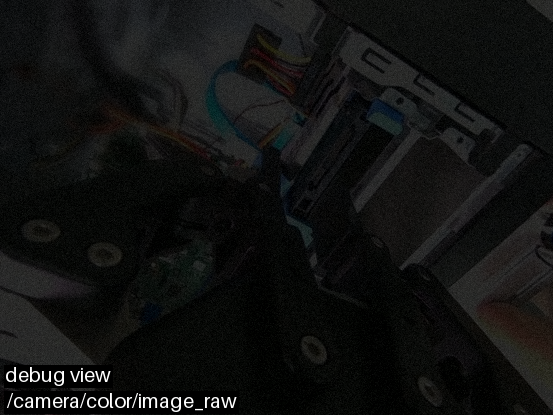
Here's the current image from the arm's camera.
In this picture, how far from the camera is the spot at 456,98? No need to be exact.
I'd estimate 6 inches.
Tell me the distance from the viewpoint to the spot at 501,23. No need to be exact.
About 5 inches.
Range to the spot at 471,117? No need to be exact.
The spot at 471,117 sits about 6 inches away.
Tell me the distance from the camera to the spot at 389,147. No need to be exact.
Close to 7 inches.
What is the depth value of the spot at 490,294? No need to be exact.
About 16 inches.
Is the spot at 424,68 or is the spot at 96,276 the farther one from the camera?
The spot at 424,68 is further.
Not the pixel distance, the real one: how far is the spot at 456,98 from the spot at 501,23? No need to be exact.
Straight line: 1 inch.
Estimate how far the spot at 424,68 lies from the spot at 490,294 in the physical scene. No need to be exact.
Best guess: 15 inches.
